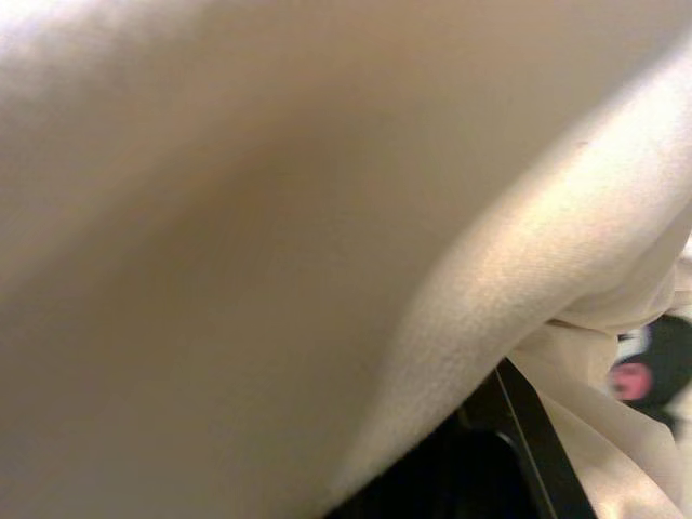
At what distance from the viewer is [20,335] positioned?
0.07 m

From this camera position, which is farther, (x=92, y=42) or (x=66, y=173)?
(x=66, y=173)

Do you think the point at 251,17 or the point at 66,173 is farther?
the point at 66,173

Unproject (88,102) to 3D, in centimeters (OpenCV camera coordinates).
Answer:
(-4.3, -2.5, 7.2)

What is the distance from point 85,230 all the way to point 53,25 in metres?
0.05

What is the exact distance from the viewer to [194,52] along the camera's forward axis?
6.2 centimetres

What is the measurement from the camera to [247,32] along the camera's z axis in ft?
0.20

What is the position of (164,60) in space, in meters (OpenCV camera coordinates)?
(-0.025, -0.027, 0.061)

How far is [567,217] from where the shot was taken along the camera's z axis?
61 mm

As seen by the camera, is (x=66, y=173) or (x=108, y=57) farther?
(x=66, y=173)

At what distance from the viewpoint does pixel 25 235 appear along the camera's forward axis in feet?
0.21

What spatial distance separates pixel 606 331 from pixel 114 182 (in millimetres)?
129

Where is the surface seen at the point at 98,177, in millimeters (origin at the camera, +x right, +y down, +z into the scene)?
(-56, -17, 99)

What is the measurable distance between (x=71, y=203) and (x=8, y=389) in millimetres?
35

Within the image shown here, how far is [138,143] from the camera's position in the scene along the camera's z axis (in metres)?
0.11

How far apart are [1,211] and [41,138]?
0.81 inches

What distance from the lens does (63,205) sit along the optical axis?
77mm

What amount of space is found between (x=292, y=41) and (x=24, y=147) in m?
0.05

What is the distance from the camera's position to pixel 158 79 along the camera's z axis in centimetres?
7.3

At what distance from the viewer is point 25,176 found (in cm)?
6.9

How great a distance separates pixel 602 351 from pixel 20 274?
0.400 feet
